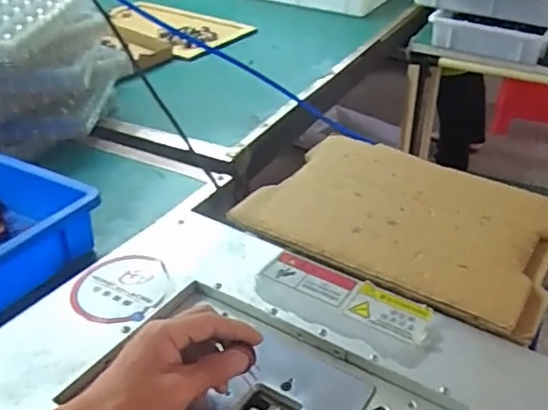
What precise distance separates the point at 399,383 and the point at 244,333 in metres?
0.146

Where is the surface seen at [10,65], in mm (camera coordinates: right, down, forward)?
(-357, -193, 825)

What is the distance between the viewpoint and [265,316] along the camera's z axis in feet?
1.842

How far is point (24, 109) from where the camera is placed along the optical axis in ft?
2.797

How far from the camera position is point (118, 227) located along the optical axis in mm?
755

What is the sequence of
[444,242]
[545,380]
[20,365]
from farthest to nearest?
[444,242] → [20,365] → [545,380]

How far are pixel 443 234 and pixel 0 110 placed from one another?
63.8 cm

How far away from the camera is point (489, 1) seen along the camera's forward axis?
4.210ft

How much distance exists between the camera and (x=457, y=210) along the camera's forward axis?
66.2 cm

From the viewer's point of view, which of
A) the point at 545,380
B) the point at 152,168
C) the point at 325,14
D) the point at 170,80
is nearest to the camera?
the point at 545,380

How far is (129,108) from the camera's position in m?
1.195

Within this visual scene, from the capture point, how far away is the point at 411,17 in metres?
1.451

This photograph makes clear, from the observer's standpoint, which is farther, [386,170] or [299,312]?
[386,170]

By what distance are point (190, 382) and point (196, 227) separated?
0.273m

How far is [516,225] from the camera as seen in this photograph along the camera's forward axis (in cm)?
61.8

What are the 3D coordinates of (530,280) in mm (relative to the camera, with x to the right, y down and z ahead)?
(267, 79, 560)

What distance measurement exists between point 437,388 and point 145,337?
0.808 feet

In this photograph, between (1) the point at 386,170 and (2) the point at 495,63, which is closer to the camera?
(1) the point at 386,170

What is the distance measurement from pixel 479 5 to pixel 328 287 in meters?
1.022

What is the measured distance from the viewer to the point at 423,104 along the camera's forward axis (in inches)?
74.77

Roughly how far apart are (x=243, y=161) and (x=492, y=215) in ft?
1.387

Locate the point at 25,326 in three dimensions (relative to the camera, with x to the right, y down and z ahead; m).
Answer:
(-0.225, 0.112, 0.561)

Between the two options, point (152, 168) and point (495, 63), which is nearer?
point (152, 168)
